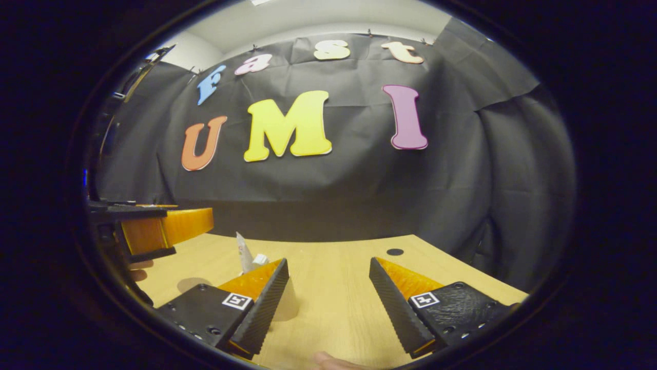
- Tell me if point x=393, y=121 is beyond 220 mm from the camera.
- yes
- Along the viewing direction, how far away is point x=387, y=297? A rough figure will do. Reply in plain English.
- I'd estimate 88 mm.
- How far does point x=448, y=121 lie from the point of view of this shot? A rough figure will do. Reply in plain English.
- Around 493 mm.
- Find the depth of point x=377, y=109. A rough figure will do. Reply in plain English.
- Close to 536 mm.
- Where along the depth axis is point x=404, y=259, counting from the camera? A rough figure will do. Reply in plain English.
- I'd say 393 mm.
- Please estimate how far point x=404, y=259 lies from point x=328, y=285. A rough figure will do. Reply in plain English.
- 231 mm or so.
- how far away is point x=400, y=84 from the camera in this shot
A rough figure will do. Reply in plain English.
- 516 mm from the camera.
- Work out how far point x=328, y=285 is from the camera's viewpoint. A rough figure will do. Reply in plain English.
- Approximately 303 mm.
